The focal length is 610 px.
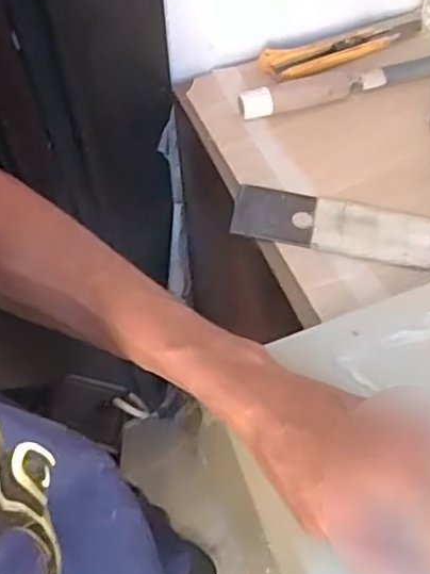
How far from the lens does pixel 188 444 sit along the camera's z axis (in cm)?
140.2

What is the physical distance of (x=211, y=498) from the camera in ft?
4.49

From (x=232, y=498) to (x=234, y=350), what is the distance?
3.434 feet

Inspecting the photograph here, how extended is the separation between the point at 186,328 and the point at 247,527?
3.481ft

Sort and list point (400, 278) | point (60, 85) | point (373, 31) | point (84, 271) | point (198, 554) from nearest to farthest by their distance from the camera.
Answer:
1. point (84, 271)
2. point (400, 278)
3. point (60, 85)
4. point (373, 31)
5. point (198, 554)

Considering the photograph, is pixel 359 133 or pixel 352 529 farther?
pixel 359 133

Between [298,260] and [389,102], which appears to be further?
[389,102]

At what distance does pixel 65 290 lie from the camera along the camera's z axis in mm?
377

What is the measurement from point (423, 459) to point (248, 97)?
0.35 m

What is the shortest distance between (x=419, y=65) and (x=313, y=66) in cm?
11.2

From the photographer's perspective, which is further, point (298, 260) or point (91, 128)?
point (91, 128)

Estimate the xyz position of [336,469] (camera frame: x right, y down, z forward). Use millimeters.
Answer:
(66, 97, 341)

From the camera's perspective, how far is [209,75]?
614 mm

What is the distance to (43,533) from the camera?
0.31 meters

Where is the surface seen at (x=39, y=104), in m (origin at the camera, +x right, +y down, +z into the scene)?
(-0.172, -0.180, 0.596)

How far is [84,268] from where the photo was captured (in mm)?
378

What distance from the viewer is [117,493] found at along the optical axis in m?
0.36

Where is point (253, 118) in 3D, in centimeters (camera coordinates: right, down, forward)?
(3.7, -16.2, 57.2)

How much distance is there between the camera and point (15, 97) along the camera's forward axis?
587 mm

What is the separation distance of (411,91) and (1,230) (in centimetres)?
43.2

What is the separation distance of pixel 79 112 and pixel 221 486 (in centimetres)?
97.3

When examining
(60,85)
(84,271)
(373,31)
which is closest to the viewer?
(84,271)

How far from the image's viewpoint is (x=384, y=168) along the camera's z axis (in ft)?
1.80
